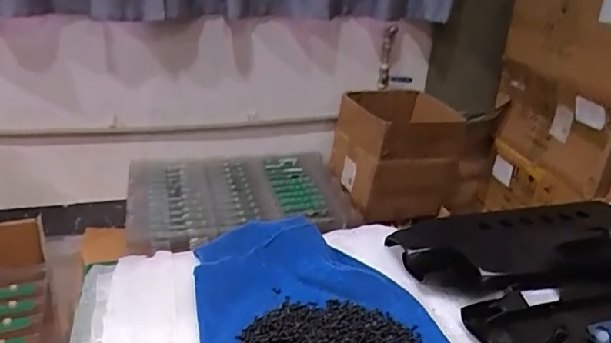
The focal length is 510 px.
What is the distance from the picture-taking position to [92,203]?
5.536 ft

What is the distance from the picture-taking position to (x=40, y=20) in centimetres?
111.0

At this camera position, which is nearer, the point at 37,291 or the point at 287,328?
the point at 287,328

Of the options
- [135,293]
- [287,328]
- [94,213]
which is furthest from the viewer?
[94,213]

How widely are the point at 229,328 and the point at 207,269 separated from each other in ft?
0.220

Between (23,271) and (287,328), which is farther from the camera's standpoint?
(23,271)

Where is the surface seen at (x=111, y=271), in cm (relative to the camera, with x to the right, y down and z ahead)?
(-16.0, 8.2, 42.0)

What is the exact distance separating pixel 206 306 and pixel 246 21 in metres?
1.074

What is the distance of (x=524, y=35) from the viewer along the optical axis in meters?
1.448

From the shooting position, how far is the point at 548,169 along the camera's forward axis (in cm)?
151.4

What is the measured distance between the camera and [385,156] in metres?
1.536

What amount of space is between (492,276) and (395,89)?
137.5 centimetres

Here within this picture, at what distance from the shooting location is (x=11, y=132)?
4.961 ft

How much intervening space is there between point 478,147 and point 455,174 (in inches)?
5.11

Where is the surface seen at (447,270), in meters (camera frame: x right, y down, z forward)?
(0.112, 0.078, 0.402)

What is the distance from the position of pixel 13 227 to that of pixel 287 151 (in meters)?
1.005

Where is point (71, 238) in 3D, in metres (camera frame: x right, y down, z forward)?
(-0.798, 0.227, 1.746)

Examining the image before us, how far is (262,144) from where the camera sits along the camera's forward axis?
5.724 ft

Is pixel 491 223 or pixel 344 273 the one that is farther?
pixel 491 223

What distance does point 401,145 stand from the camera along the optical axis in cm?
151.8

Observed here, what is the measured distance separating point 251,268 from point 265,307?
0.048 m

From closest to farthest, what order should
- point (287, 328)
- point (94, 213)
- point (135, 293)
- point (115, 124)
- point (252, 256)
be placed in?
point (287, 328) < point (135, 293) < point (252, 256) < point (115, 124) < point (94, 213)

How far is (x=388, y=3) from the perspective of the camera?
158.7cm
